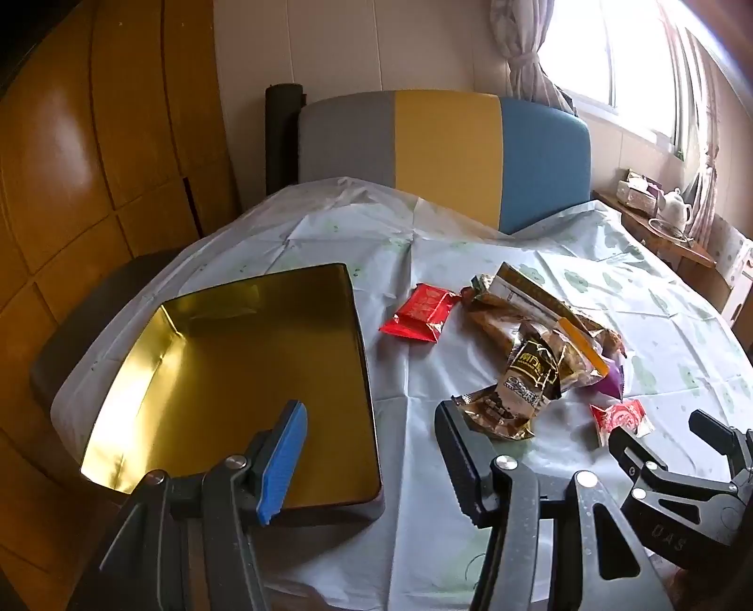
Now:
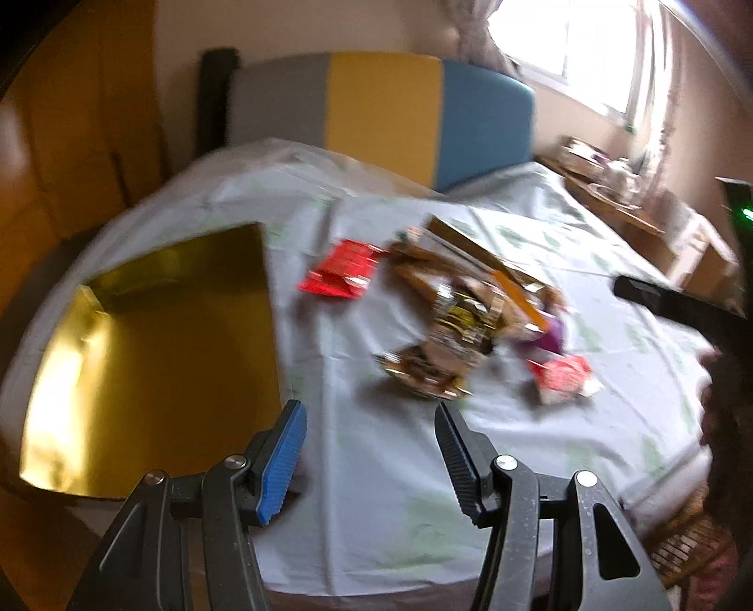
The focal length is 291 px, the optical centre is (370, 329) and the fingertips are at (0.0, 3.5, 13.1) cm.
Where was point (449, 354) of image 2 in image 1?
[518, 398]
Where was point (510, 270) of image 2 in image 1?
[575, 316]
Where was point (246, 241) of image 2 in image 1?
[329, 280]
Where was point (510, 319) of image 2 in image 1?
[574, 365]
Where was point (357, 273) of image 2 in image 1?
[436, 318]
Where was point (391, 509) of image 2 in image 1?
[453, 539]
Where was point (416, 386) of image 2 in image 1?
[488, 427]
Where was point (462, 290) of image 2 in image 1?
[532, 337]
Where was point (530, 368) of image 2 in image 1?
[590, 412]
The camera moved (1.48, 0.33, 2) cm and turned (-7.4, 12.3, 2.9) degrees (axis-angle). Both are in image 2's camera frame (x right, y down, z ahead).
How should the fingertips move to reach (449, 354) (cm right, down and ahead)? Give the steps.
In image 1: (518, 398)
Lens distortion: too large to triangulate
Depth ≈ 21.2 cm
Right of the camera ≈ 5.9 cm
Down from the camera ≈ 1.9 cm
Offset = (right, down, depth) - fingertips = (5.9, 1.9, 21.2) - (0.0, 3.5, 13.1) = (5.9, -1.6, 8.1) cm
Would the fingertips close on that exact spot? no
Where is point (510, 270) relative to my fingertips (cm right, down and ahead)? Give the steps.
In image 1: (575, 316)
Lens distortion: too large to triangulate
Depth ≈ 30.4 cm
Right of the camera ≈ 16.3 cm
Down from the camera ≈ -6.8 cm
Offset = (right, down, depth) - fingertips = (16.3, -6.8, 30.4) - (0.0, 3.5, 13.1) = (16.3, -10.3, 17.3) cm
Would the fingertips close on that exact spot? no
